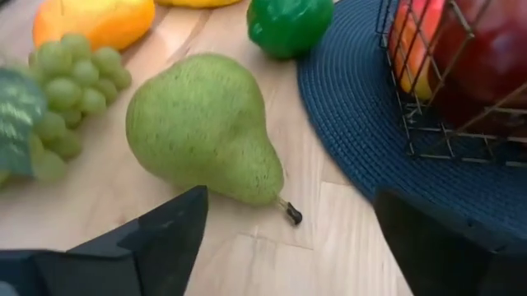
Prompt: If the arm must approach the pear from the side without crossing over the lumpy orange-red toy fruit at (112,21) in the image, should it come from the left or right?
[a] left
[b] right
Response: b

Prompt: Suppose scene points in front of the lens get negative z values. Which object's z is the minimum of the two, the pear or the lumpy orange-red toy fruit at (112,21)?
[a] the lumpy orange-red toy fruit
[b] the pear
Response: a

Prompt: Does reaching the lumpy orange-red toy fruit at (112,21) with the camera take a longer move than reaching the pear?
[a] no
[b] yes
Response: b

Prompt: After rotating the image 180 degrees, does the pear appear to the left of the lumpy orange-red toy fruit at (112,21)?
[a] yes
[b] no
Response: a

